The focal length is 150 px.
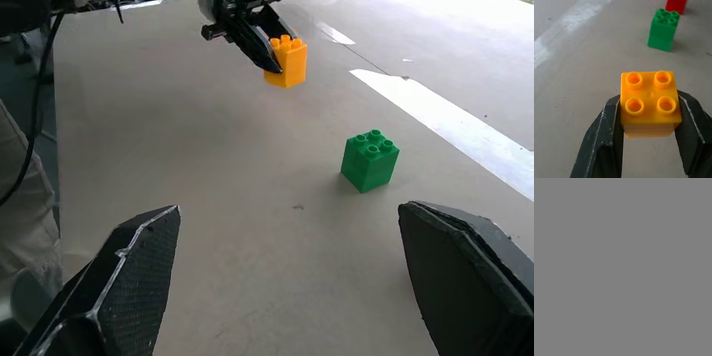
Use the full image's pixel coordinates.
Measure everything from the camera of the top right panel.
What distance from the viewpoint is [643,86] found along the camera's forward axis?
89mm

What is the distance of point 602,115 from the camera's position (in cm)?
7.3

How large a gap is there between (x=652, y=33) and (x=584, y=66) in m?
0.096

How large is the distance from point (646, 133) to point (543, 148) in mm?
101

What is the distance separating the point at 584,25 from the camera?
22.9 cm

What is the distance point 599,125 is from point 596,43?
0.163m

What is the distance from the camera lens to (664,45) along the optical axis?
191 mm

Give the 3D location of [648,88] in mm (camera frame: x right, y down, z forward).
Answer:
(15, -1, 88)

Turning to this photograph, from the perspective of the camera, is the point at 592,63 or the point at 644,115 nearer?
the point at 644,115

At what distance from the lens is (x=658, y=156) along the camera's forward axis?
0.106m

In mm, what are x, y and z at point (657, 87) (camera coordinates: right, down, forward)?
(21, -1, 86)

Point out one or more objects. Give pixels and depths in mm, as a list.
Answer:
- yellow cube [649, 102]: 82 mm

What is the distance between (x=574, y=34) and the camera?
0.717 feet

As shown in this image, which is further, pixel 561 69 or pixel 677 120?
pixel 561 69

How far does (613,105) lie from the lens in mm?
80

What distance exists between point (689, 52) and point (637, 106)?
0.489ft

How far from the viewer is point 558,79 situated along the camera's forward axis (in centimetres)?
17.6
